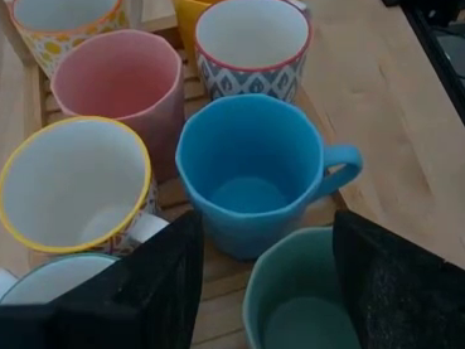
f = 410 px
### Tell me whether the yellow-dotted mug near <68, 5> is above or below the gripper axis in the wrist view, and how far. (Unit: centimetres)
Up by 6.2 cm

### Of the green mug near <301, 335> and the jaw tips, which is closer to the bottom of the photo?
The green mug near <301, 335>

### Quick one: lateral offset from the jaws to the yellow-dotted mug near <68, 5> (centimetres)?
Left by 15.3 cm

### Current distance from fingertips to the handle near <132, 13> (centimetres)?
30.3 cm

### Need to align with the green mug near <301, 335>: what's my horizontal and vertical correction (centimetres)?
Right by 3.2 cm, down by 14.7 cm

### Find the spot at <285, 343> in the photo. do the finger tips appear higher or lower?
Higher

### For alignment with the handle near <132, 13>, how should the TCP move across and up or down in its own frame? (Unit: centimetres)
Left by 10.3 cm, up by 5.6 cm

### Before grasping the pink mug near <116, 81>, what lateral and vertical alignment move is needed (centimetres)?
Left by 11.0 cm, up by 0.4 cm

